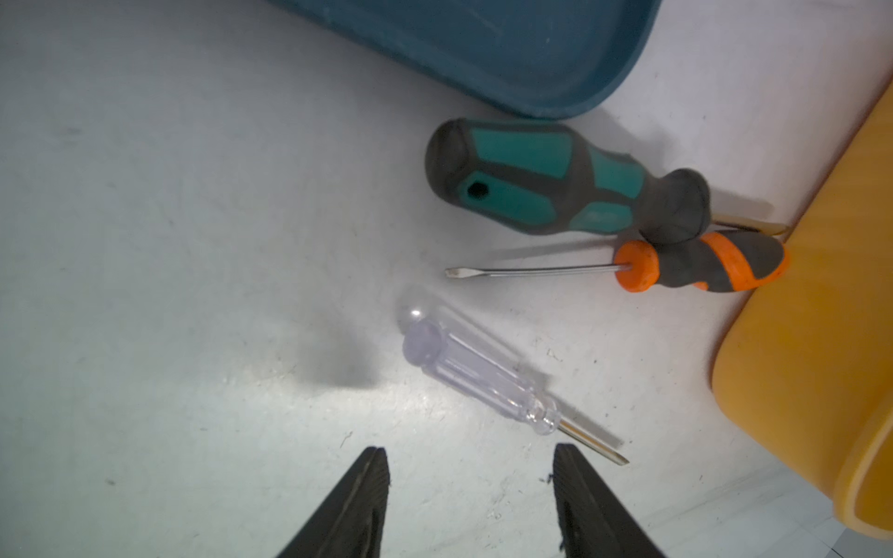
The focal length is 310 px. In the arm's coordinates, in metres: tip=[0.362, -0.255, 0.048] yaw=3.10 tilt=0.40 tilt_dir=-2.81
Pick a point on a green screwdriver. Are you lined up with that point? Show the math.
Green screwdriver: pixel (522, 171)
Where the gripper would land: (433, 393)
Error right in the picture ≈ 0.017 m
Error up in the picture ≈ 0.077 m
Picture right, in the arm's axes = (cos(yaw), sin(yaw)) = (cos(3.10), sin(3.10)) = (-0.999, 0.042)
Picture up, in the arm's axes = (-sin(yaw), cos(yaw)) = (-0.042, -0.999)
Move = error right × picture right + error up × picture up = 0.017 × (-0.999, 0.042) + 0.077 × (-0.042, -0.999) = (-0.020, -0.076) m
New position = tip + move = (0.362, -0.255) + (-0.020, -0.076) = (0.342, -0.331) m
Length of the move = √((-0.020)² + (-0.076)²) = 0.079 m
Lined up (within 0.02 m)? 0.079 ≥ 0.02, so no
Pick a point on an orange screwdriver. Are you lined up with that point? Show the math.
Orange screwdriver: pixel (727, 260)
Where the gripper would land: (433, 393)
Error right in the picture ≈ 0.113 m
Error up in the picture ≈ 0.045 m
Picture right, in the arm's axes = (cos(yaw), sin(yaw)) = (cos(3.10), sin(3.10)) = (-0.999, 0.042)
Picture up, in the arm's axes = (-sin(yaw), cos(yaw)) = (-0.042, -0.999)
Move = error right × picture right + error up × picture up = 0.113 × (-0.999, 0.042) + 0.045 × (-0.042, -0.999) = (-0.115, -0.040) m
New position = tip + move = (0.362, -0.255) + (-0.115, -0.040) = (0.247, -0.295) m
Length of the move = √((-0.115)² + (-0.040)²) = 0.122 m
Lined up (within 0.02 m)? 0.122 ≥ 0.02, so no
